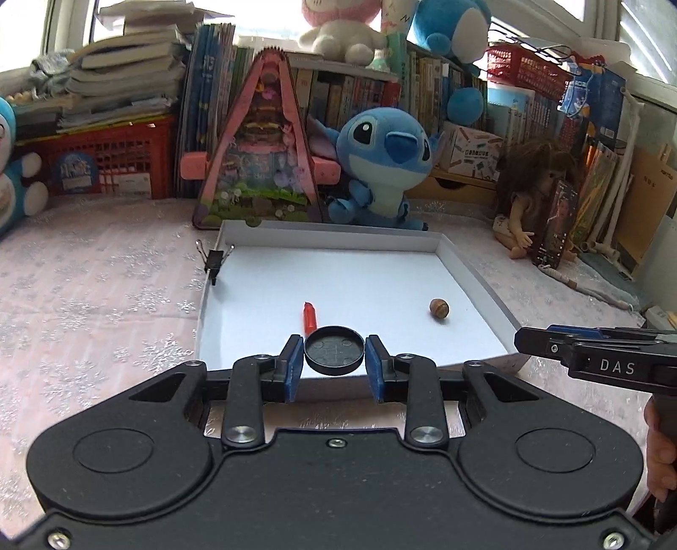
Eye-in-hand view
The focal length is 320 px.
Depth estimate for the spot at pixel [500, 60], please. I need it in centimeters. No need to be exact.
53 cm

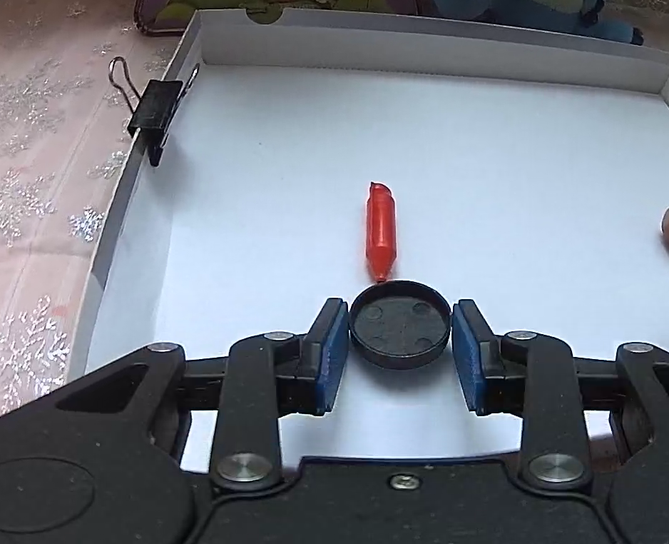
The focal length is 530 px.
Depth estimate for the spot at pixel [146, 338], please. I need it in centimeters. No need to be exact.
17 cm

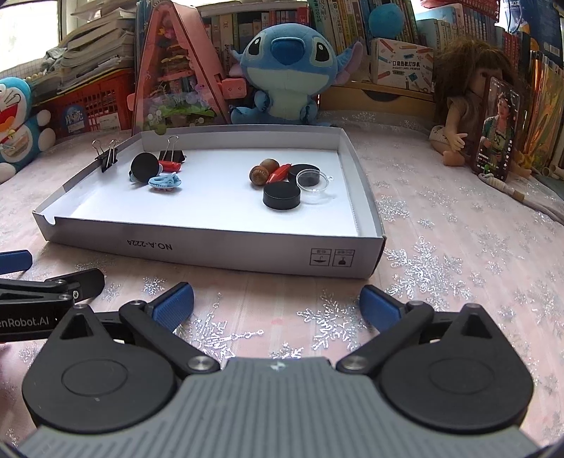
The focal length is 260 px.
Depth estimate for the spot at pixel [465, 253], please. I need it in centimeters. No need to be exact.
18 cm

